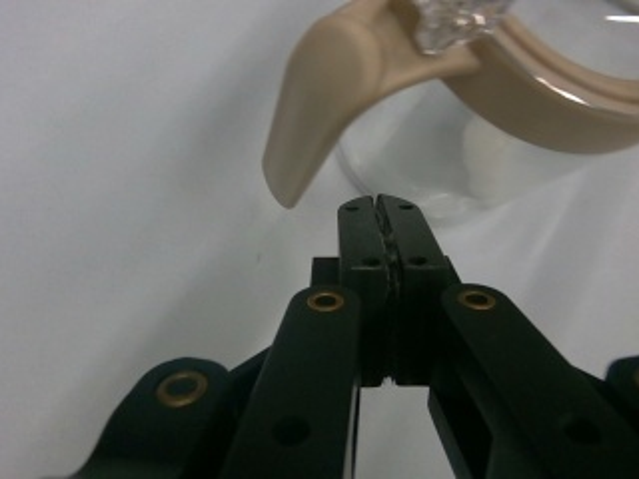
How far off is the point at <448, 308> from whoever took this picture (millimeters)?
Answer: 72 millimeters
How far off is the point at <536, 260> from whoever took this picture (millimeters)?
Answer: 171 millimeters
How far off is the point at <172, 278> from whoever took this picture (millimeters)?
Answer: 146 millimeters
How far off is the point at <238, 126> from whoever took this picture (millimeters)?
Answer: 160 millimeters
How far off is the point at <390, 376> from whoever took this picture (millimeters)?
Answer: 87 millimeters
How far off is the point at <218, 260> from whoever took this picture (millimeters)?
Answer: 150 millimeters
